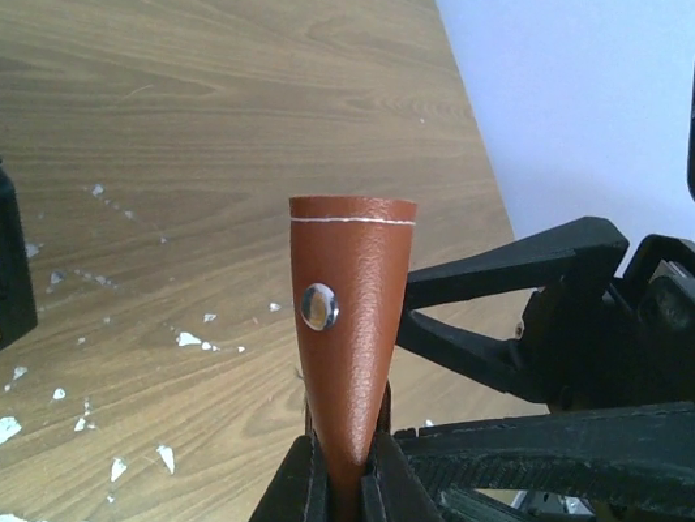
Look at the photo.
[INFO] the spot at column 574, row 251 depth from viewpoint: 5.8 inches.
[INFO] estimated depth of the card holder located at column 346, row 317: 2.9 inches.
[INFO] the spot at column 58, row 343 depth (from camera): 8.5 inches.
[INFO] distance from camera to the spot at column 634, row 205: 25.0 inches.
